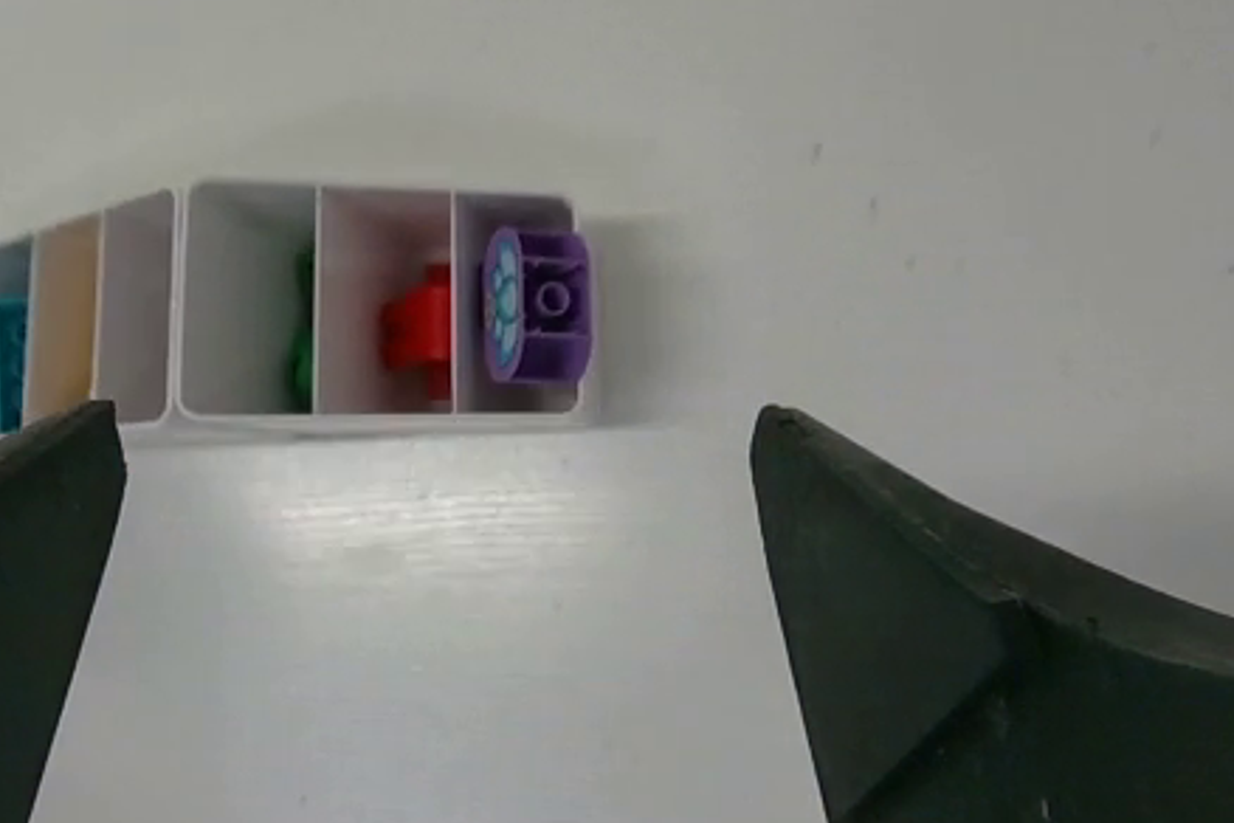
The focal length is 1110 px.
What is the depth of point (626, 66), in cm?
54.3
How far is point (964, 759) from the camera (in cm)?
8.5
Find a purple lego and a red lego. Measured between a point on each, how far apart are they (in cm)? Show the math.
Purple lego: at (536, 271), depth ≈ 44.9 cm
Red lego: at (415, 325), depth ≈ 48.2 cm
Difference in the image plane ≈ 5.6 cm
Depth difference = 48.2 - 44.9 = 3.3 cm
Total distance = √(difference in the image plane² + depth difference²) = √(5.6² + 3.3²) = 6.5 cm
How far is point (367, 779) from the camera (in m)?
0.510
